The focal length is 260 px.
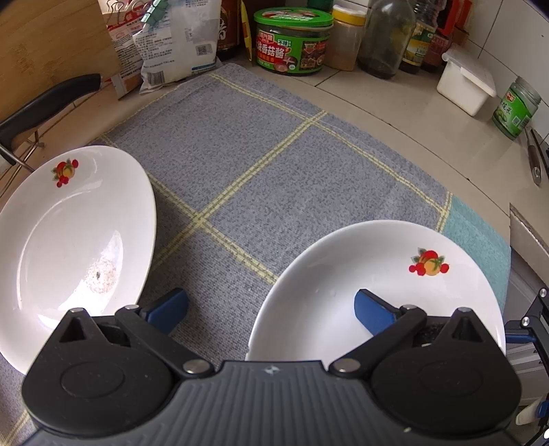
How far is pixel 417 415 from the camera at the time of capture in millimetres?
37

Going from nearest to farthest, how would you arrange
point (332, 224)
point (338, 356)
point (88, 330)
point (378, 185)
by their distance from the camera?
point (88, 330)
point (338, 356)
point (332, 224)
point (378, 185)

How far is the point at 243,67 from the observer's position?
0.939 ft

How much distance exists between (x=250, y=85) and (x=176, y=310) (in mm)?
245

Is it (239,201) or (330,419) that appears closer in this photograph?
(330,419)

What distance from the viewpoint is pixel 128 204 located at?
154mm

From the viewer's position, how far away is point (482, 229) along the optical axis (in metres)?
0.189

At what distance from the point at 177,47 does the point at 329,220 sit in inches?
9.98

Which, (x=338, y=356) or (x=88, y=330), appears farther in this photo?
(x=338, y=356)

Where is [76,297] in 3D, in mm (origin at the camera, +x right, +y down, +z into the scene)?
(-134, 45, 132)

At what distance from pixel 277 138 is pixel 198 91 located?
0.117 metres

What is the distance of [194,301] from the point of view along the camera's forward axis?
0.480 feet

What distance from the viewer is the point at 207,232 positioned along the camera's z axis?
16.9 centimetres

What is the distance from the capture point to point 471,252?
0.582ft

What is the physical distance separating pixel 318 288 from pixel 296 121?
16.2 centimetres

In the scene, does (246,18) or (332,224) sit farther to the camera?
(246,18)

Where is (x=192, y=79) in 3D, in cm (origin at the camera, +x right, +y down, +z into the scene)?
(-9.6, -18.3, 25.7)

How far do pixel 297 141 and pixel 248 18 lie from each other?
0.648ft

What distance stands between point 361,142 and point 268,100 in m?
0.105

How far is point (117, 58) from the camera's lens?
0.184m

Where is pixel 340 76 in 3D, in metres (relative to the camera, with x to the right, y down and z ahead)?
(0.093, -0.211, 0.295)

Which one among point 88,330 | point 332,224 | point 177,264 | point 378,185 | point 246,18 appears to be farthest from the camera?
point 246,18

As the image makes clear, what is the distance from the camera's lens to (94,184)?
168mm
